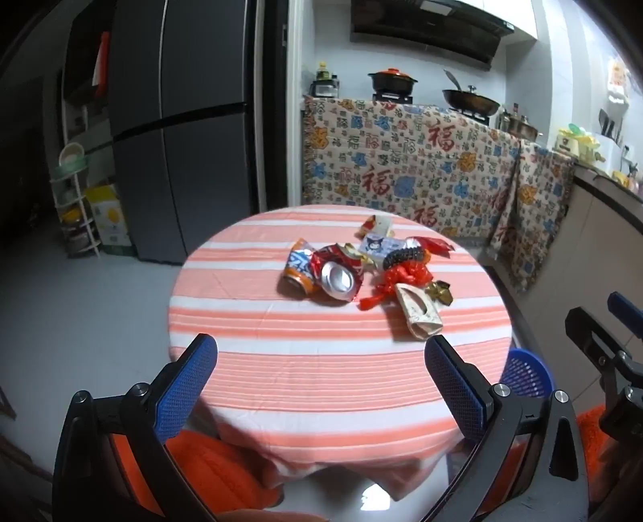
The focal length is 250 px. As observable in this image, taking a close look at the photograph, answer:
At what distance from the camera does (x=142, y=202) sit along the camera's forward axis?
107.7 cm

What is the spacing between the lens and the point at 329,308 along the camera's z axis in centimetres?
39.5

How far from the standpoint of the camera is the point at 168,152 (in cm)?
90.5

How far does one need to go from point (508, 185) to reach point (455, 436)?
111.9 cm

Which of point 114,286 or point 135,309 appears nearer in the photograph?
point 135,309

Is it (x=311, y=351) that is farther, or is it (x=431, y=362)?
(x=311, y=351)

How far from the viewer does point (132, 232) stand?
121.6 centimetres

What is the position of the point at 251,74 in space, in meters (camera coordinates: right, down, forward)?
(-0.254, -0.716, 0.708)

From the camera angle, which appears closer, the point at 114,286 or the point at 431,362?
the point at 431,362

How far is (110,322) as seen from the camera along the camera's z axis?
992mm

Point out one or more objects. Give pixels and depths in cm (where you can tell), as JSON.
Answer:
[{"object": "crumpled orange-and-blue can", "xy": [297, 269], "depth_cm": 39.2}, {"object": "round table", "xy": [306, 386], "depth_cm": 28.0}, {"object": "crinkled gold foil wrapper", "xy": [440, 291], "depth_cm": 40.2}, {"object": "crushed red aluminium can", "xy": [338, 277], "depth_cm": 38.5}, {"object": "blue plastic mesh basket", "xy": [526, 374]}, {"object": "flattened beige paper carton", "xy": [418, 313], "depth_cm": 32.9}]

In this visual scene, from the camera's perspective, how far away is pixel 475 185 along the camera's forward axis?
0.899m

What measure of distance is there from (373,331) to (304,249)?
176 millimetres

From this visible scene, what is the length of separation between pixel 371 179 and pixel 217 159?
648 millimetres

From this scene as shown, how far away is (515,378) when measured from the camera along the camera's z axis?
0.557 metres

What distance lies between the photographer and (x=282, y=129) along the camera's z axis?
2.672ft

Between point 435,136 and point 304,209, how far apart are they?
613 mm

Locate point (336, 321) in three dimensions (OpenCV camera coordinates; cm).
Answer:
(2.6, 8.7, 37.4)
